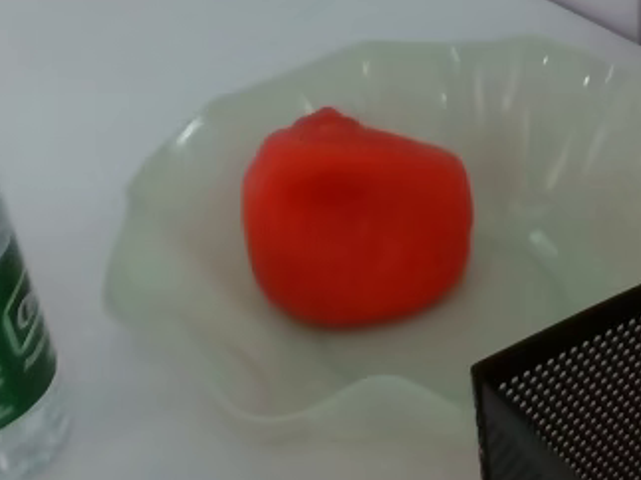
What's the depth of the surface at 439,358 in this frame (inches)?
Roughly 16.5 in.

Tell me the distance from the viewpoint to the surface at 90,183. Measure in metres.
Looks like 0.544 m.

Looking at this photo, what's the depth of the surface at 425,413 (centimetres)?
That's 35.4 cm.

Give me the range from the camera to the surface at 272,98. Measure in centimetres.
Depth: 47.8 cm.

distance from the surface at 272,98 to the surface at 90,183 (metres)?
The distance is about 0.112 m.

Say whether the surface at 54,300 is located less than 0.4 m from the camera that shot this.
No

